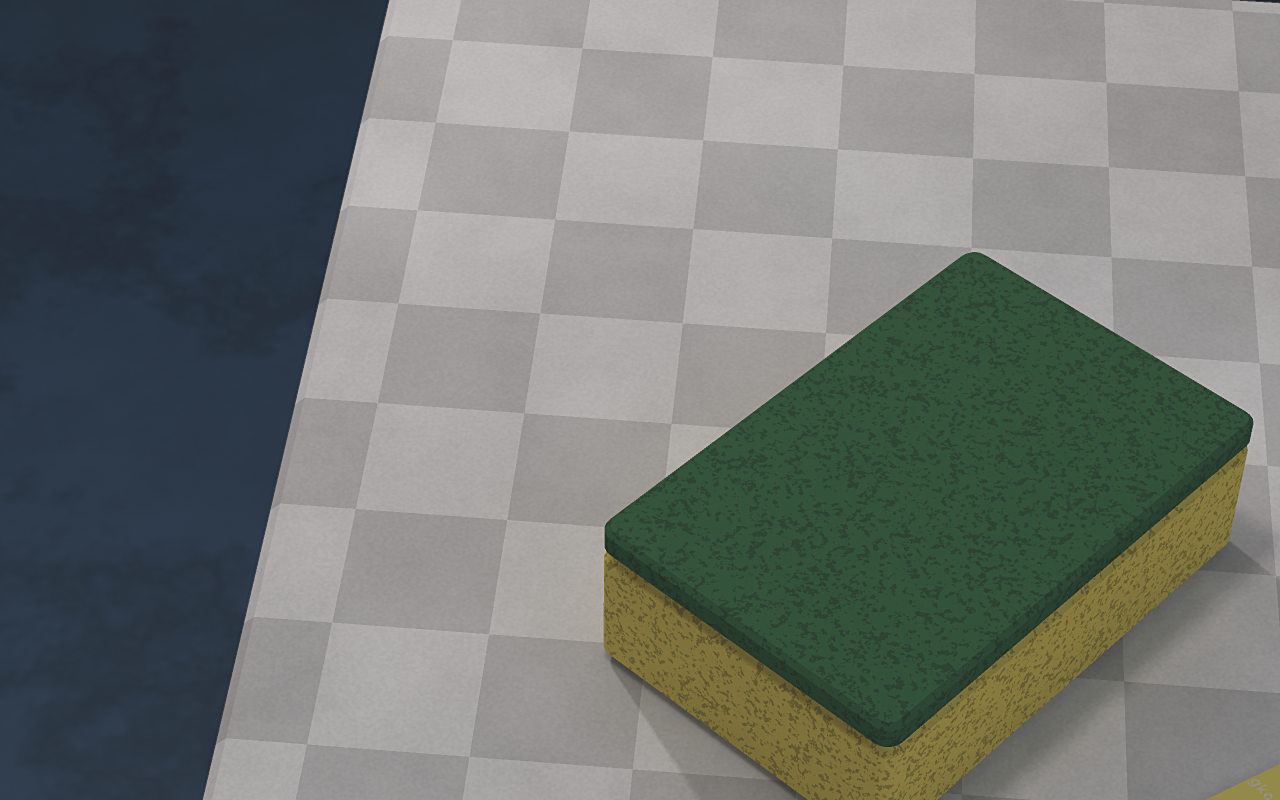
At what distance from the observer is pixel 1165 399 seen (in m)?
0.57

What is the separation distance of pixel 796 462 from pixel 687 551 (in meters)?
0.03

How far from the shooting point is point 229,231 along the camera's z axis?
1597 mm

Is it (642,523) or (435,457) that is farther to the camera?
(435,457)

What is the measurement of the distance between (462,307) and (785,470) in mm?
103

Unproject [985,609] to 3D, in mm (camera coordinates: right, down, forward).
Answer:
(58, 35, 538)

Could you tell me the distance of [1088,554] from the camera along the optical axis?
547mm

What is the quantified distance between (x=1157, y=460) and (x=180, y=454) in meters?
0.97

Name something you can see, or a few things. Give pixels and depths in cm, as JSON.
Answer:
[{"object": "sponge", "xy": [922, 537], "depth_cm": 55.0}]

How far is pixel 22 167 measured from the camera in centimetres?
163.0

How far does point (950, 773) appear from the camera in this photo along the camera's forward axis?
1.792 feet

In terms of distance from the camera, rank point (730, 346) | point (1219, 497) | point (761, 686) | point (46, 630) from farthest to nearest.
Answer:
point (46, 630)
point (730, 346)
point (1219, 497)
point (761, 686)

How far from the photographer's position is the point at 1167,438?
568 mm

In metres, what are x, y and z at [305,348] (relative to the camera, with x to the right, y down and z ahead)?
(-0.161, -0.025, 1.537)

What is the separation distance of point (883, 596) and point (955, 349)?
0.207ft

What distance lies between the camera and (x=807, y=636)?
20.98 inches

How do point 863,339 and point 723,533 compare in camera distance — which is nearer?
point 723,533

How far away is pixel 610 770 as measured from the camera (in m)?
0.55
